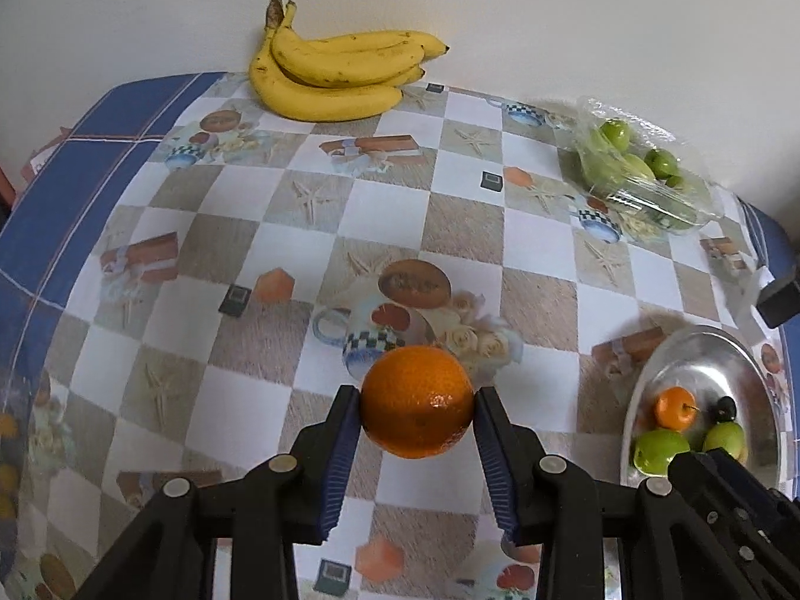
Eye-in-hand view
**What gripper opening do I need for the orange @ (x=417, y=394)? Give it in m. Format: JSON**
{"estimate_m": 0.037}

**Find the distance between the steel bowl @ (x=700, y=359) and the orange @ (x=417, y=394). Give it in m. Format: JSON**
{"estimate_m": 0.302}

